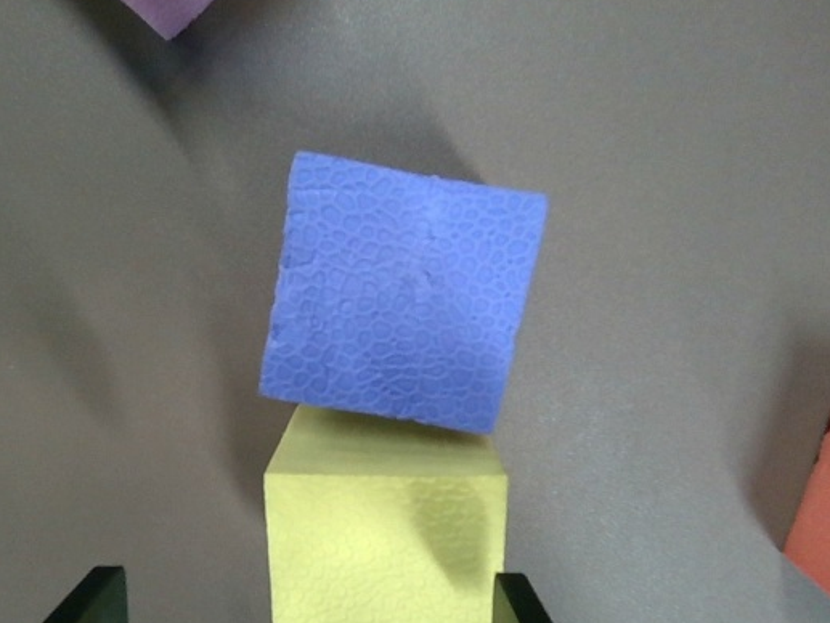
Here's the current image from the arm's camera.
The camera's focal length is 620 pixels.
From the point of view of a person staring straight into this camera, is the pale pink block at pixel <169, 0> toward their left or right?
right

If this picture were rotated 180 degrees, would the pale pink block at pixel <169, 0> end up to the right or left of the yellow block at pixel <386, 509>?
right

